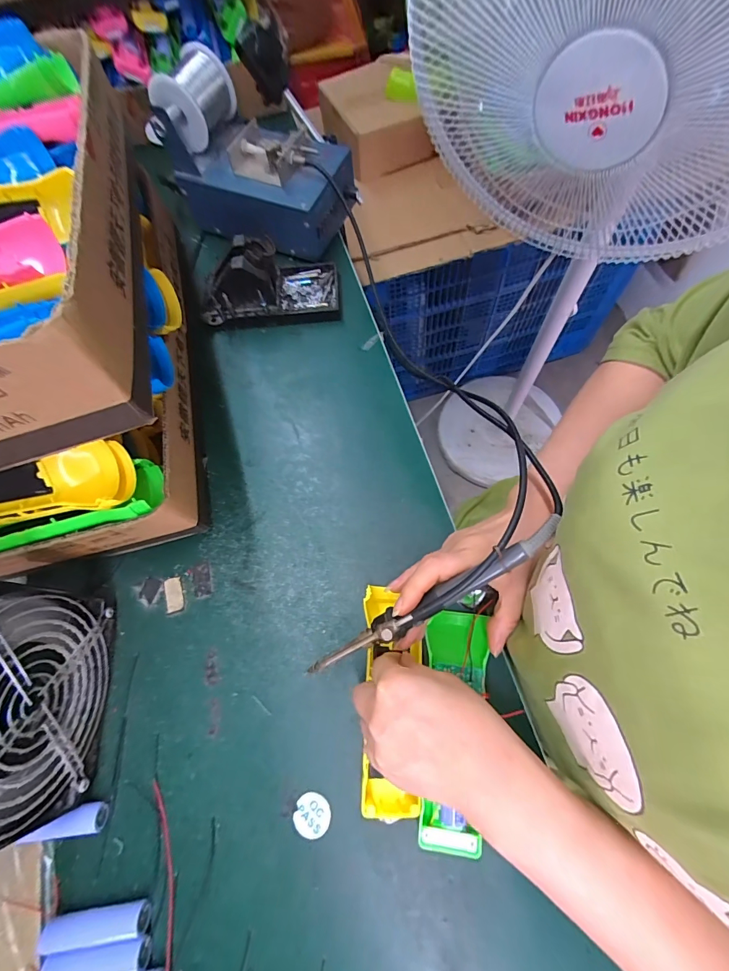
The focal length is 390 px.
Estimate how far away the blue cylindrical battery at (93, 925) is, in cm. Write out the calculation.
Endpoints: (39, 937), (149, 917)
Physical size ≈ 7.6 cm
Size in pixels = sqrt((149 - 39)^2 + (937 - 917)^2) = 112 px
Depth = focal length * physical size / size in pixels = 390 * 7.6 / 112 = 26.5 cm
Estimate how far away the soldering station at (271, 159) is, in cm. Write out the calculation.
Endpoints: (148, 85), (344, 224)
Physical size ≈ 27.2 cm
Size in pixels = sqrt((344 - 148)^2 + (224 - 85)^2) = 240 px
Depth = focal length * physical size / size in pixels = 390 * 27.2 / 240 = 44.2 cm
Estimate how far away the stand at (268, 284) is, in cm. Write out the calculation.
Endpoints: (207, 290), (339, 281)
Physical size ≈ 14.8 cm
Size in pixels = sqrt((339 - 207)^2 + (290 - 281)^2) = 132 px
Depth = focal length * physical size / size in pixels = 390 * 14.8 / 132 = 43.7 cm
